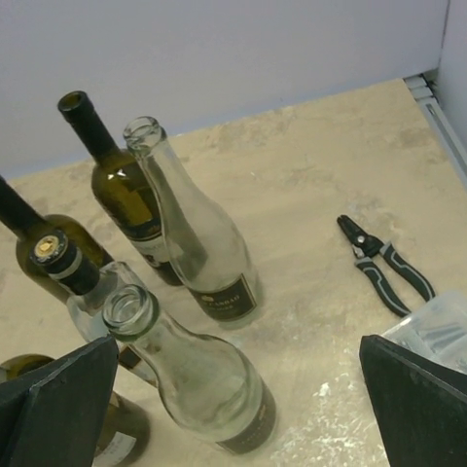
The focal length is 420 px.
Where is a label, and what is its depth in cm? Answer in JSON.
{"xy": [227, 304], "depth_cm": 48.0}
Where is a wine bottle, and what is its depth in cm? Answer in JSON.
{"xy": [210, 258], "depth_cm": 42.5}
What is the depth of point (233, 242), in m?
0.433
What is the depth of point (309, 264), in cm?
56.7
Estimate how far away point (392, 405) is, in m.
0.116
